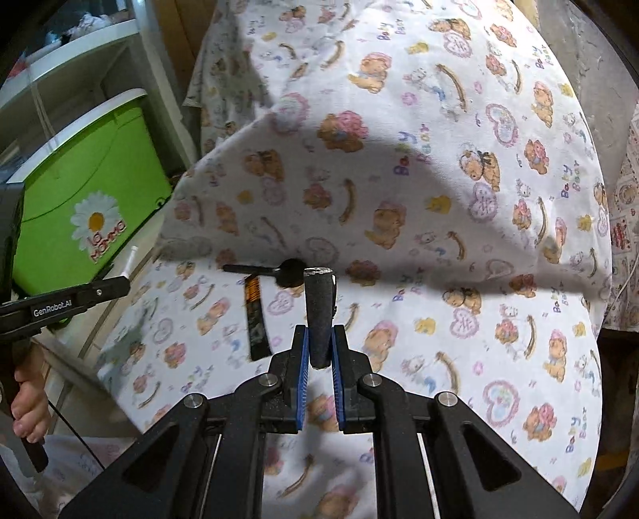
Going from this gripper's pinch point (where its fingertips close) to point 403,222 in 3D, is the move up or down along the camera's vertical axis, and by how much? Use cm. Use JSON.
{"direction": "up", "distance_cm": 7.2}

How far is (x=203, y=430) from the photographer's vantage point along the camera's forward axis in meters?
0.053

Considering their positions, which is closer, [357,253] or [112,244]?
[357,253]

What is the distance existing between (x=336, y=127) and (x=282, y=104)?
46 millimetres

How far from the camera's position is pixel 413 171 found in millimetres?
142

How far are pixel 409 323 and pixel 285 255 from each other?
5.59 inches

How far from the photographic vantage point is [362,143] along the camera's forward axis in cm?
14.3

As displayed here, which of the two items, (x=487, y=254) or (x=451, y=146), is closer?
(x=451, y=146)

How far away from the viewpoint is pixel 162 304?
0.892ft

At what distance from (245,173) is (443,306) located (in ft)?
0.672

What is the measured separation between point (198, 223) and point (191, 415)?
9.68 inches

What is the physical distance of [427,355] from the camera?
0.165 m

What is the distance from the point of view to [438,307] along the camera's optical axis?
190 millimetres

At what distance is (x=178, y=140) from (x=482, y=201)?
20.94 inches

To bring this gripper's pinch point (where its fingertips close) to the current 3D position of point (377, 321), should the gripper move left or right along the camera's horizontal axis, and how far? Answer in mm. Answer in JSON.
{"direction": "right", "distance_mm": 47}

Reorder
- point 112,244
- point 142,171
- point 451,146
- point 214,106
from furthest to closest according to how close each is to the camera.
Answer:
point 142,171 > point 112,244 > point 214,106 > point 451,146

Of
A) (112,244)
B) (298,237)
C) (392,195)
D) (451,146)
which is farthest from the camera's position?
(112,244)

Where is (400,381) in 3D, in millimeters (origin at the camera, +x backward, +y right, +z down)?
(-158, 59, 81)

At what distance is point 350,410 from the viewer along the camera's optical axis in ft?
0.211

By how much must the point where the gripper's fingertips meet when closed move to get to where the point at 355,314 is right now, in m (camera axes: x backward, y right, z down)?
(-0.077, 0.030, 0.003)

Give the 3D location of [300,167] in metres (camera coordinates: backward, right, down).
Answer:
(-0.173, -0.014, -0.076)

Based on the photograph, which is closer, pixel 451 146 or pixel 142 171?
pixel 451 146

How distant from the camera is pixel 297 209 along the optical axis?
0.206m

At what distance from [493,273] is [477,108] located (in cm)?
13.7

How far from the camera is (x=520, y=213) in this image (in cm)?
13.7

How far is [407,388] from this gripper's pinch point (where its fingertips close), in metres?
0.083

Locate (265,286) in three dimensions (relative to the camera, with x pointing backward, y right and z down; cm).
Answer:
(-25.3, -5.7, 1.8)
